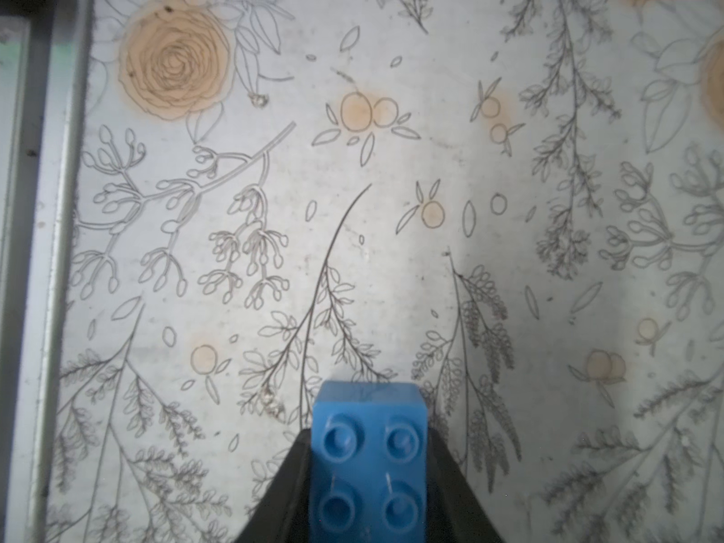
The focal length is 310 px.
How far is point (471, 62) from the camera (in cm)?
10.6
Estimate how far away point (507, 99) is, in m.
0.106
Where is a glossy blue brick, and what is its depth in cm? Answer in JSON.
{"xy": [370, 473], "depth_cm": 8.0}
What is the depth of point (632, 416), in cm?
10.3
